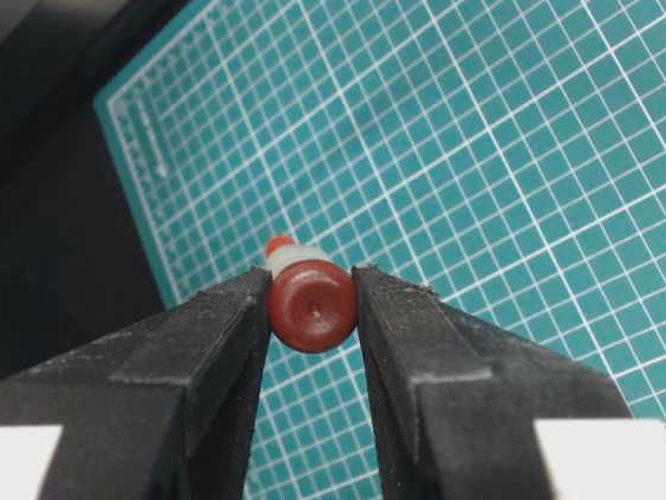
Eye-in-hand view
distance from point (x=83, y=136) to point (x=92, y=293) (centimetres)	8.8
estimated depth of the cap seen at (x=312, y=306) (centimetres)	14.9
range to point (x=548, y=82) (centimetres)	26.7
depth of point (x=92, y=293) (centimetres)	41.3
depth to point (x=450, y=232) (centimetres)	28.9
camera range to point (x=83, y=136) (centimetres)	41.9
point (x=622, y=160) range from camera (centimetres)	25.3
